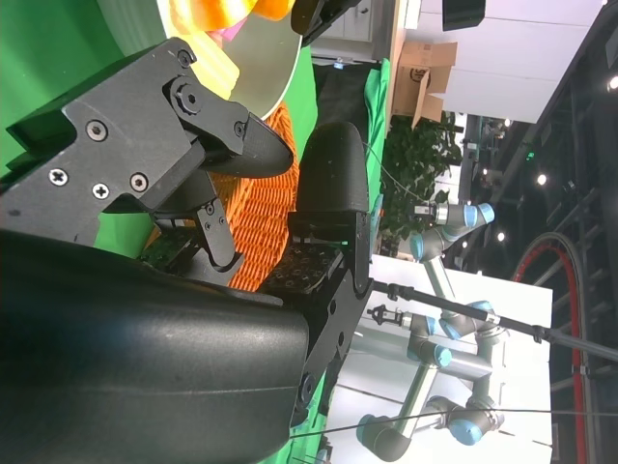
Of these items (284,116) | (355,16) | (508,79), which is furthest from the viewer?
(508,79)

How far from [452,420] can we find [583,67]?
4.813 meters

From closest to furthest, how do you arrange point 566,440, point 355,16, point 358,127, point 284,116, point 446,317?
point 284,116 → point 358,127 → point 446,317 → point 355,16 → point 566,440

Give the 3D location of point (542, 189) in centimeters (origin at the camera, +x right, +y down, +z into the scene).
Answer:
(326.3, -58.3, 530.7)

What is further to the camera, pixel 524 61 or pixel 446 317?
pixel 524 61

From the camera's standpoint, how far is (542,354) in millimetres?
1880

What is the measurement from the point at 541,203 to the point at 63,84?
6.107 m

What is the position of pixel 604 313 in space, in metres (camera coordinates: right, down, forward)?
(2.919, 0.829, 3.714)

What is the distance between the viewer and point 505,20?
2.109 meters

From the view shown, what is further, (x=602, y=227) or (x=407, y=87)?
(x=602, y=227)

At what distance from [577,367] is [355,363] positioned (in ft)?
9.374

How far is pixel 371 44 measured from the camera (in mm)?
2117

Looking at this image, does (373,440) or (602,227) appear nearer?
(373,440)

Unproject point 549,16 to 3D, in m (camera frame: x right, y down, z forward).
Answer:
(1.303, -1.178, 2.045)

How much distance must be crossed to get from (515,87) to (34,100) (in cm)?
284.4

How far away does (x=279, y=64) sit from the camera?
0.370 metres

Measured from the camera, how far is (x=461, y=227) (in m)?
1.320

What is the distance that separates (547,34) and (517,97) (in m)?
0.461

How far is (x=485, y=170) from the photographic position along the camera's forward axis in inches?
221.06

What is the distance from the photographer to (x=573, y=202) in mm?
4516

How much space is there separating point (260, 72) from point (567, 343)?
0.944 metres

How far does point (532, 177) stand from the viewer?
534.0cm

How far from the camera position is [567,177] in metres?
4.695
